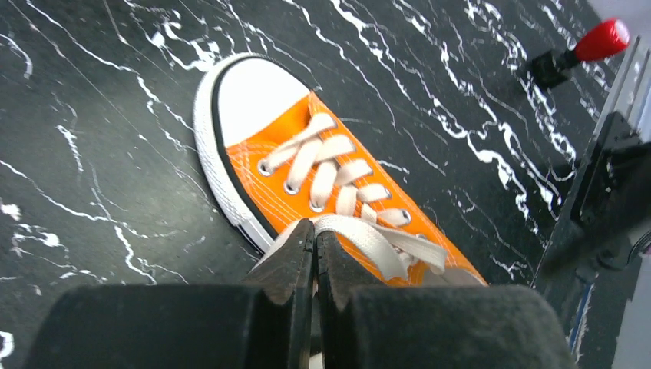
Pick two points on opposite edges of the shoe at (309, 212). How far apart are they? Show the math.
Real size ≈ 8.2 cm
Edge pixels: (265, 253), (370, 156)
Apparent size = √((370 − 265)² + (253 − 156)²) = 143 px
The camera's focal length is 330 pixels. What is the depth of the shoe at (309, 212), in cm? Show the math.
Distance = focal length × real size ÷ apparent size = 330 × 8.2 ÷ 143 = 18.9 cm
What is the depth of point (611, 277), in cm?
34.6
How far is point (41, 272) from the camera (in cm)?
15.8
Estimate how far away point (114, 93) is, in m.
0.190
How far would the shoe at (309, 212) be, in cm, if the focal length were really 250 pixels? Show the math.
Distance = focal length × real size ÷ apparent size = 250 × 8.2 ÷ 143 = 14.3 cm
